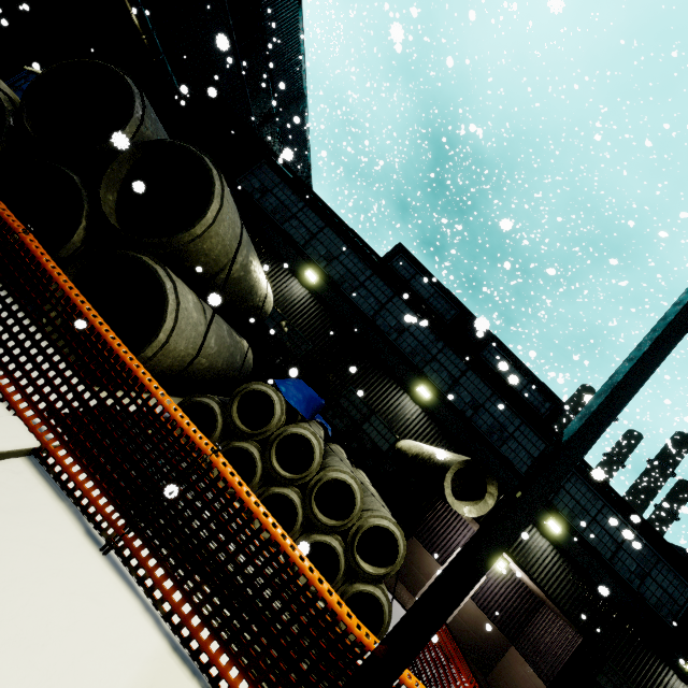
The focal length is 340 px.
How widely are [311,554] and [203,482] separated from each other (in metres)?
5.14

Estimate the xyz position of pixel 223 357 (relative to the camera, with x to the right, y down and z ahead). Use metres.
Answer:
(-2.72, 0.30, 7.73)

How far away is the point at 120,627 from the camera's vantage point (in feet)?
8.63

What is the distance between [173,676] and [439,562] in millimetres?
12871

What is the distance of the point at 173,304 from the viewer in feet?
17.3

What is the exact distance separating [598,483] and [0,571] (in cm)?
1528

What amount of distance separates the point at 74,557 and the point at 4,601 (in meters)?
0.65

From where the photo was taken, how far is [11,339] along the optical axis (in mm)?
3326

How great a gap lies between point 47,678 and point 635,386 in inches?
187

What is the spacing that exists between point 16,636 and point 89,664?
50cm

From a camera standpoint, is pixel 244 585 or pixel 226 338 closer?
pixel 244 585

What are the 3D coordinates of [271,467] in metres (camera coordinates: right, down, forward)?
(-1.32, 2.24, 6.26)

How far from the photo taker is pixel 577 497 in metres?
12.1

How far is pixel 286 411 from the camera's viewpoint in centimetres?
698

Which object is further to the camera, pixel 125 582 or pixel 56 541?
pixel 125 582

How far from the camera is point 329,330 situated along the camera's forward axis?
12656 millimetres

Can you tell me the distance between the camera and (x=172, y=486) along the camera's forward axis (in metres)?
3.13

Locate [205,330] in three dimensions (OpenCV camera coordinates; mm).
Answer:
(-2558, -249, 6371)

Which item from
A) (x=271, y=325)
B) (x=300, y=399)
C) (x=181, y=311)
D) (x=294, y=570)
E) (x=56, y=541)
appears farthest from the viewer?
(x=271, y=325)

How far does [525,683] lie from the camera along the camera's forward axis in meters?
11.4

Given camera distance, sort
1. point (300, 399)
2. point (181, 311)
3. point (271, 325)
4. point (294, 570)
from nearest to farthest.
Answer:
point (181, 311), point (294, 570), point (300, 399), point (271, 325)

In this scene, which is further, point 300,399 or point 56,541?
point 300,399

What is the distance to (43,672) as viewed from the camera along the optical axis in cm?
204
